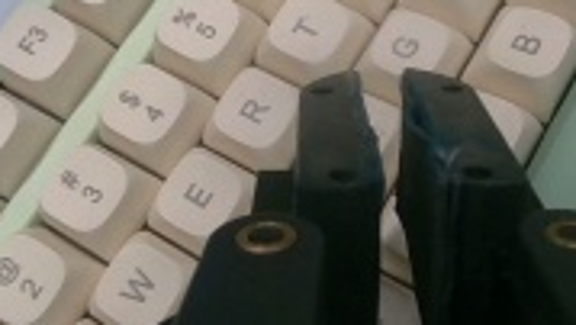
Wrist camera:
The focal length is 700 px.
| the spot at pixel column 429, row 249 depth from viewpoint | 86 millimeters |
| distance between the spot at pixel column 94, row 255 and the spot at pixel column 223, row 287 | 66 millimeters |
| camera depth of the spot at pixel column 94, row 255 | 129 millimeters |
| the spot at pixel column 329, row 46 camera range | 132 millimeters |
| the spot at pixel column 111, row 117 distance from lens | 132 millimeters |
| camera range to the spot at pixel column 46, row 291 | 124 millimeters |
